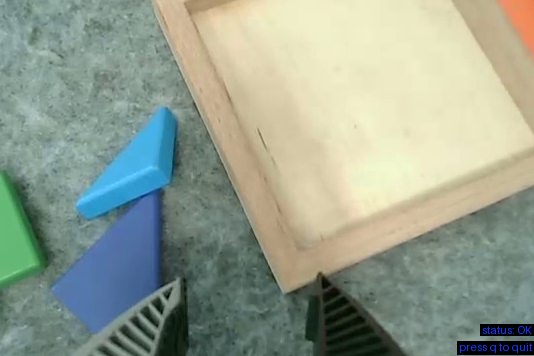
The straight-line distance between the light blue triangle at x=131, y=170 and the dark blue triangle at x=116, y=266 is three centimetres.
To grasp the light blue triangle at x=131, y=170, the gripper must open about two centimetres.
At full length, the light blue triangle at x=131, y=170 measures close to four centimetres.
